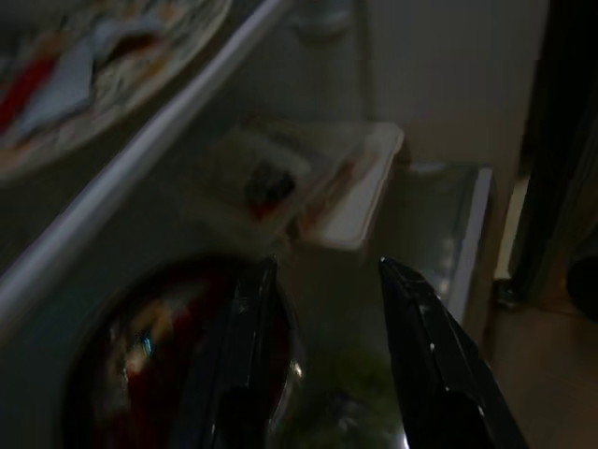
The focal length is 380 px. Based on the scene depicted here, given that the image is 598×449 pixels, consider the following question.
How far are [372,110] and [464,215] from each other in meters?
0.14

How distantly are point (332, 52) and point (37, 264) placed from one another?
30.5cm

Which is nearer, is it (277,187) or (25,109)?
(25,109)

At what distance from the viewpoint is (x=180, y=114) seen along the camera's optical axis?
148 millimetres

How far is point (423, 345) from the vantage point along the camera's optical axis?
76mm

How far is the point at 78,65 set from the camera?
8.18 inches

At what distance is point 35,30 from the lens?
271 millimetres

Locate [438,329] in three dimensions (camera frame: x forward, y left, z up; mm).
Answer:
(77, -29, -22)

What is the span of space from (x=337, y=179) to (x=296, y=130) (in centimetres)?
8.8

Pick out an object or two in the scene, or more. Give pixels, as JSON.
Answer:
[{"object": "bowl", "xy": [141, 365]}]

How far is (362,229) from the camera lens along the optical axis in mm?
307

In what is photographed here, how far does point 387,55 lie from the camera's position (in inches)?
12.71

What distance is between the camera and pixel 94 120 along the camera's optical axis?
16.0 centimetres

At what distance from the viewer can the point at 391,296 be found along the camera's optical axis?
0.10 m

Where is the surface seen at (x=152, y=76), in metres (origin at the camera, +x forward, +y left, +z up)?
(0.173, 0.070, 0.071)

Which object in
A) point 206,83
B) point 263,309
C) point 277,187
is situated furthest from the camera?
point 277,187

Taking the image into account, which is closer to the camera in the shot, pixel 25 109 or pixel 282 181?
pixel 25 109

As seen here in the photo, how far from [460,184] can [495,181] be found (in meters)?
0.04
